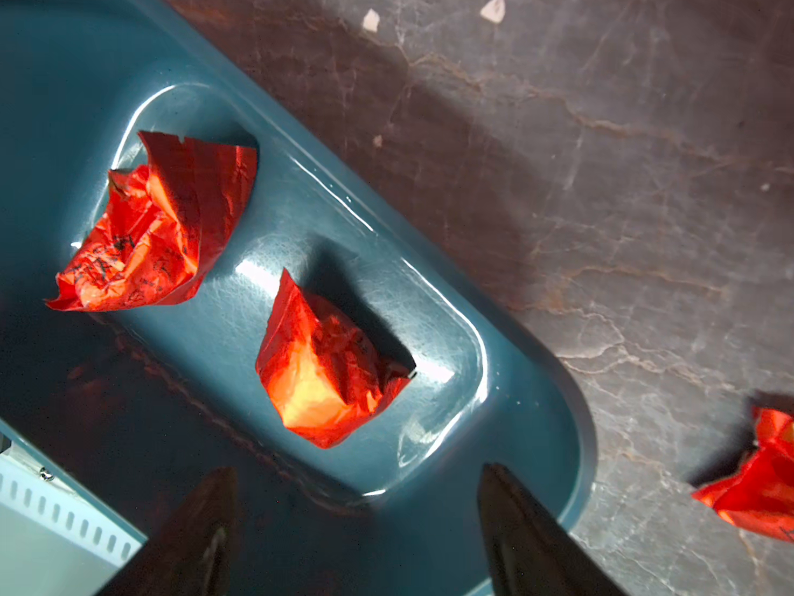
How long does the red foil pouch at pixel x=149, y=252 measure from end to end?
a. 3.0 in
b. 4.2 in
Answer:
a
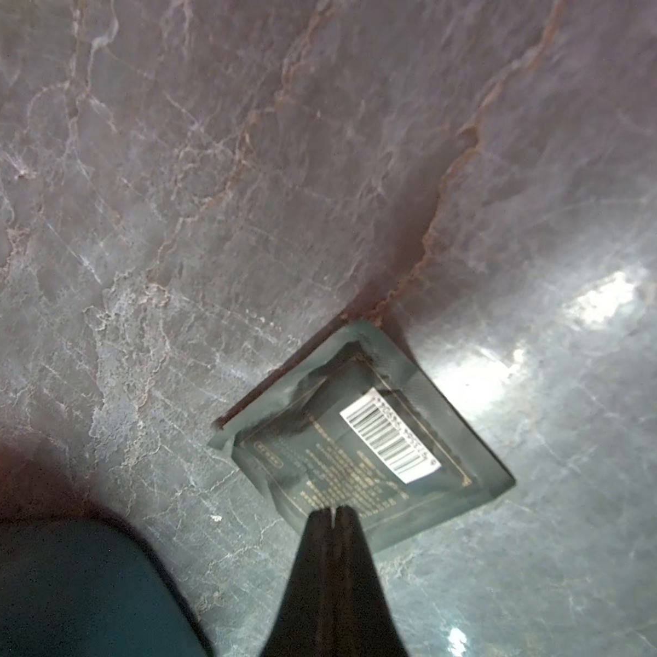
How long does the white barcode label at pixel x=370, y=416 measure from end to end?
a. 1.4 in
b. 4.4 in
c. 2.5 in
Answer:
a
